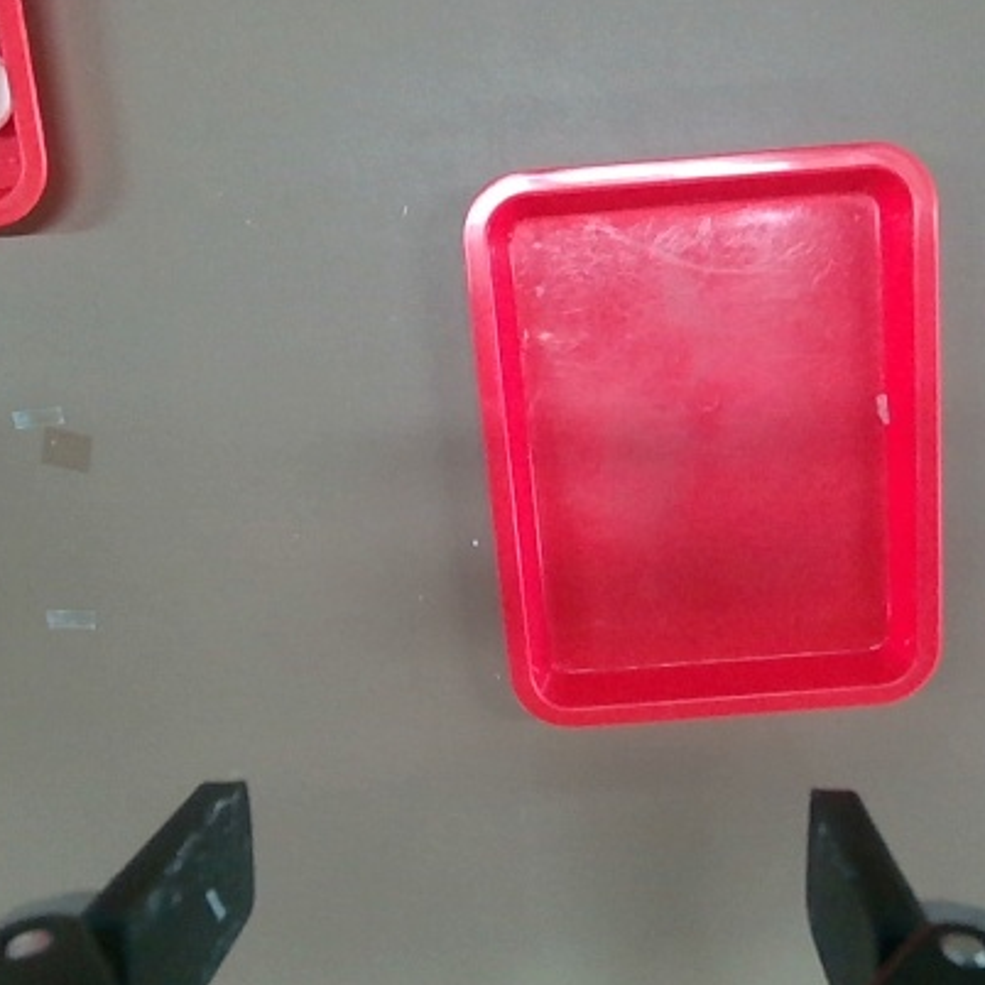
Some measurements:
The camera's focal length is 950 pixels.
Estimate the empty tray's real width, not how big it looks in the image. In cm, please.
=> Somewhere near 26.7 cm.
